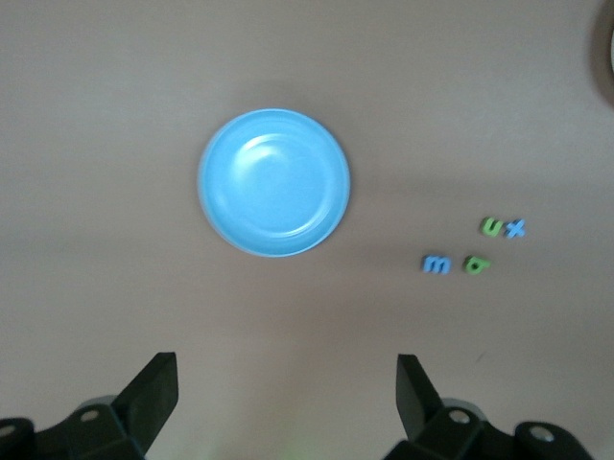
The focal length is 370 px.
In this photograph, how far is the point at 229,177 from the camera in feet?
1.696

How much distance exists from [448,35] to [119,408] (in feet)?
1.769

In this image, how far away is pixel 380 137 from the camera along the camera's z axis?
512 millimetres

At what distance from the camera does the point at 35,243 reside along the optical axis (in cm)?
54.2

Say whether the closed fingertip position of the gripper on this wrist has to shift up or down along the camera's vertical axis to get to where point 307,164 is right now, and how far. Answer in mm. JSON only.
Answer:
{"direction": "up", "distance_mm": 159}

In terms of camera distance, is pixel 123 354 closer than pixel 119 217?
No

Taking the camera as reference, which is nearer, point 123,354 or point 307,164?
point 307,164

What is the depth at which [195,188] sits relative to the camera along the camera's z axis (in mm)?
525

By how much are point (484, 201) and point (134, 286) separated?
53.4 cm

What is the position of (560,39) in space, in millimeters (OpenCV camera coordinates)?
(329, -256, 485)

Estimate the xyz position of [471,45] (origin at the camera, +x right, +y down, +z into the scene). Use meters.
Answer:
(0.212, -0.248, 0.485)

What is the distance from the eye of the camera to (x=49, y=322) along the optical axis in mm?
572

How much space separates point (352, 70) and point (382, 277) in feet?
0.971

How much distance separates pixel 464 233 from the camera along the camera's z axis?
54.7 centimetres

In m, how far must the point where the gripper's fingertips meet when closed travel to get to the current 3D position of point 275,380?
0.474

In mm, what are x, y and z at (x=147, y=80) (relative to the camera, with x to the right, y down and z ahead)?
(-216, -204, 491)

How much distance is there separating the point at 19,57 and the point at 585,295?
0.876 metres

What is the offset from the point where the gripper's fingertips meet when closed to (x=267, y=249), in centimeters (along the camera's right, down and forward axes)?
(-5.1, -4.0, 36.5)

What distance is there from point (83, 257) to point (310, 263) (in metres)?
0.336

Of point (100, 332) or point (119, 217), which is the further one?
point (100, 332)

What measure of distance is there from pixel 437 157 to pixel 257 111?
0.838ft

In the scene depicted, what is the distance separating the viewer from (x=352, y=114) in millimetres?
505

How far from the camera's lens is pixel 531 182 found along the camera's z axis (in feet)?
1.741

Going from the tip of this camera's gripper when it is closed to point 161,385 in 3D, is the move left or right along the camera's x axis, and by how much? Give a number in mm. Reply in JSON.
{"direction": "left", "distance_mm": 44}

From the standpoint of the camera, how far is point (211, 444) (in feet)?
2.071
